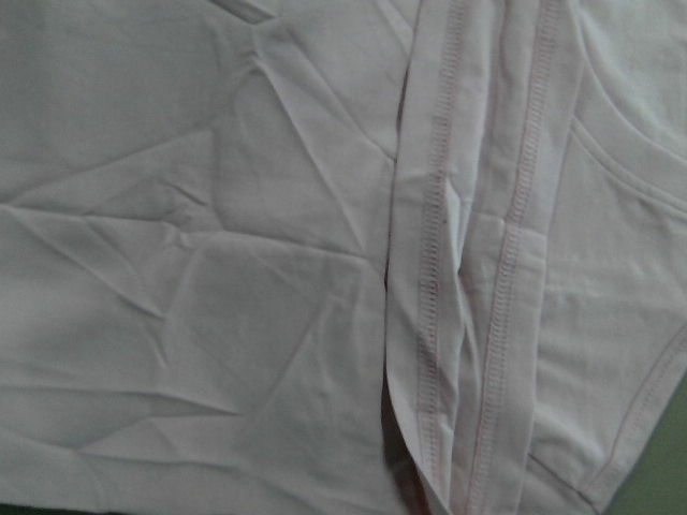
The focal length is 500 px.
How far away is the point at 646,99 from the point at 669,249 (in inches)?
2.49

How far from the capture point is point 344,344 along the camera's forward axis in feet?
0.64

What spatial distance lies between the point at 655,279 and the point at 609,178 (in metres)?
0.04

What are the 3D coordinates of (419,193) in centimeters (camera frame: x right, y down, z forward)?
(3.0, -2.5, 19.8)

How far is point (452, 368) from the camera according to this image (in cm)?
19.3

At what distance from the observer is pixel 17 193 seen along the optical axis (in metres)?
0.19

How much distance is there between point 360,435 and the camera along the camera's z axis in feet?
0.63

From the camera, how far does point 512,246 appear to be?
7.77 inches

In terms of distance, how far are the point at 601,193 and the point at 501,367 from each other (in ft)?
0.27

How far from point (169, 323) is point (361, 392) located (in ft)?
0.26

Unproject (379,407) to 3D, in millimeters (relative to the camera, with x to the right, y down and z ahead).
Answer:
(13, 59, 192)

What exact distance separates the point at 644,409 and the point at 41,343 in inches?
9.30

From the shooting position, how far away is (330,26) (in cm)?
20.4

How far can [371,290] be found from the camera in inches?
7.68

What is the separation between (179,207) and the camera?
19.6 cm

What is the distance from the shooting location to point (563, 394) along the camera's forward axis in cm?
19.6

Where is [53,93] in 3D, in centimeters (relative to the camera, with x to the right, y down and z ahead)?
(-11.6, -6.4, 19.7)

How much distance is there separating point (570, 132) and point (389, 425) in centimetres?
13.9
